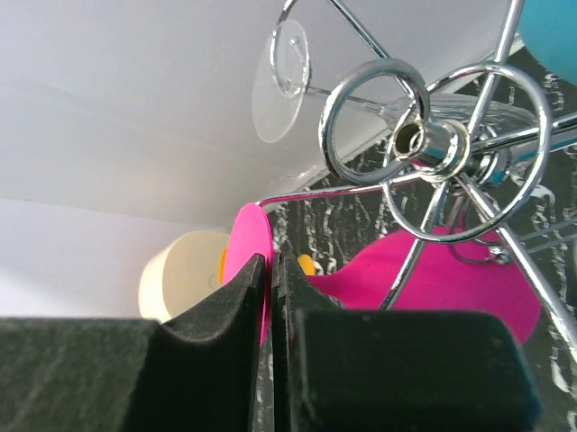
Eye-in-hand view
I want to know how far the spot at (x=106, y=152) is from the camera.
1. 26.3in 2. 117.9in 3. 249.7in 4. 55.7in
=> 1. 26.3in
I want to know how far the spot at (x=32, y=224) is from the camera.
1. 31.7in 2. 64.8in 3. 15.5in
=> 1. 31.7in
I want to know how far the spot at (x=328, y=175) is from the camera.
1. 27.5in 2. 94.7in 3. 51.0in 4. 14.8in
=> 1. 27.5in
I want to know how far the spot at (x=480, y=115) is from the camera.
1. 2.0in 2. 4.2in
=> 2. 4.2in
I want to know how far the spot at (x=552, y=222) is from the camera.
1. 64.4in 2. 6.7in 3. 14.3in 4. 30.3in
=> 3. 14.3in
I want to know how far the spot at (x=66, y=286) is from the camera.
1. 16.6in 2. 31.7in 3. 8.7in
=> 2. 31.7in
